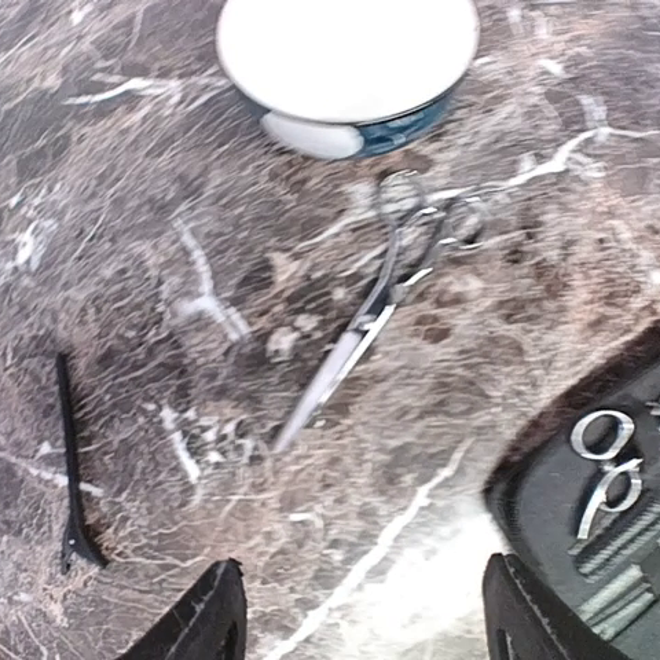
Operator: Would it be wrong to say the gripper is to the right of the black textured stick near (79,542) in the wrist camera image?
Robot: no
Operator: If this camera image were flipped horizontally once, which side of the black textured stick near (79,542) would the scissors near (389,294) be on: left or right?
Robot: left
